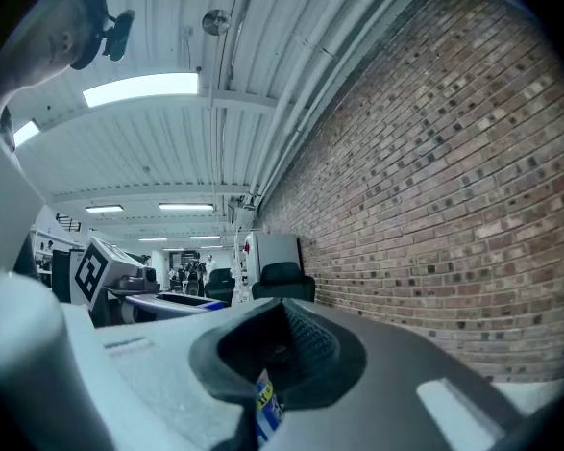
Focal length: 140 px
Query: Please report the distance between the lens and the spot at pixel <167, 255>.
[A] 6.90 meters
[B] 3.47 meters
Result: [B]
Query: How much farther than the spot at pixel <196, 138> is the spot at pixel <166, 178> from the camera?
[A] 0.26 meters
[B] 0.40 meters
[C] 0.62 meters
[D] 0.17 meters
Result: [C]
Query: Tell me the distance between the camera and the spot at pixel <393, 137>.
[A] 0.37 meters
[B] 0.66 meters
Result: [B]
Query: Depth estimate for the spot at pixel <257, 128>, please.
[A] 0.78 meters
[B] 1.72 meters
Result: [B]
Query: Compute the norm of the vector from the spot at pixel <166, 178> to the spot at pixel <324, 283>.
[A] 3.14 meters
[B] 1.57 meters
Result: [A]
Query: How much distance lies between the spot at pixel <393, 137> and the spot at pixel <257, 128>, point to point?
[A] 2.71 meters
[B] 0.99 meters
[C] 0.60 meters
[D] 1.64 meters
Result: [D]
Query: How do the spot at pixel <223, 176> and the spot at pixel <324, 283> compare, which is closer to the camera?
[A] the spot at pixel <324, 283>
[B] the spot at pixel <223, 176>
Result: [A]
